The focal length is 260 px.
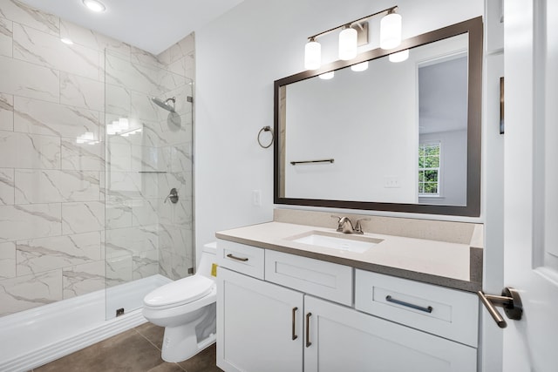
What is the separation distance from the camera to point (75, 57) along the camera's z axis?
7.72ft

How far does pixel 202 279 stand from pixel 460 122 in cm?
185

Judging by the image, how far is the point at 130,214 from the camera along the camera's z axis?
7.68ft

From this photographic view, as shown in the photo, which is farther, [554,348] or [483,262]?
[483,262]

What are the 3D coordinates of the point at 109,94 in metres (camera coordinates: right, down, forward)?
(-1.43, -0.77, 2.17)

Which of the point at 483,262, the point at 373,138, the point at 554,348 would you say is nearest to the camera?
the point at 554,348

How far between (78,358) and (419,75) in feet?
8.95

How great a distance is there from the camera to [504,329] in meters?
0.57

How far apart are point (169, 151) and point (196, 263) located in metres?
1.14

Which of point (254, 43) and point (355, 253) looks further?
point (254, 43)

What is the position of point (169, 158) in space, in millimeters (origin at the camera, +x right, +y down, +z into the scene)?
(-1074, -265, 2533)

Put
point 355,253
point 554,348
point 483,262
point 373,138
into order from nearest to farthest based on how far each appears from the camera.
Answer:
point 554,348 < point 483,262 < point 355,253 < point 373,138

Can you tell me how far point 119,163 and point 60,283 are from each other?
1169mm

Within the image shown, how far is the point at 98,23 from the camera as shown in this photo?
2322 millimetres

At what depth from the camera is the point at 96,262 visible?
2459 millimetres

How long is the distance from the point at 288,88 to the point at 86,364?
2265 millimetres

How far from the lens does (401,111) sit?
53.8 inches

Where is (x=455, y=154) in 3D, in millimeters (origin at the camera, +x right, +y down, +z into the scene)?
(833, -148, 1218)

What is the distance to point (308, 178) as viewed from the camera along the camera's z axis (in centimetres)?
174

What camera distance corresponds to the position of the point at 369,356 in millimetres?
947

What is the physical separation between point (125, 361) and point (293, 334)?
131 centimetres

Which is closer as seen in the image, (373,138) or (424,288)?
(424,288)

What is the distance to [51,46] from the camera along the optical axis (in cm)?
223
